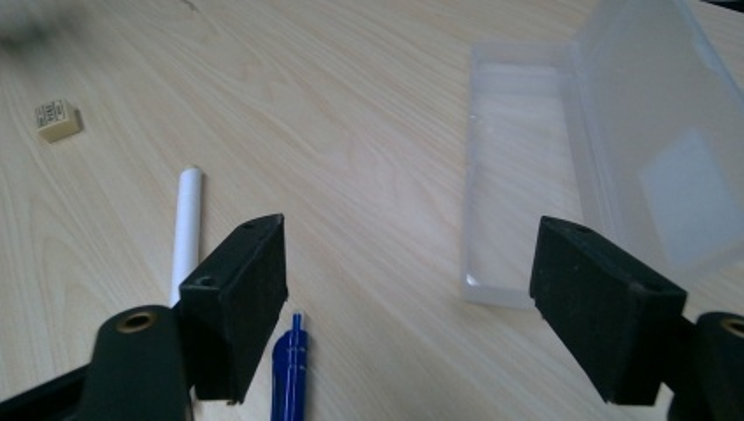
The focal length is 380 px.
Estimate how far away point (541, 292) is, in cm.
9.4
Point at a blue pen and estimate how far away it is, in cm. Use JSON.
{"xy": [290, 348], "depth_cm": 17.3}
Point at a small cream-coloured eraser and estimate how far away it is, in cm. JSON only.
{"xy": [58, 121], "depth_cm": 27.5}
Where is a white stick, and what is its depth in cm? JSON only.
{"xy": [190, 183], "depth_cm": 23.7}
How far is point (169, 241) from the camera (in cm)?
22.2
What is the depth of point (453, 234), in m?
0.216
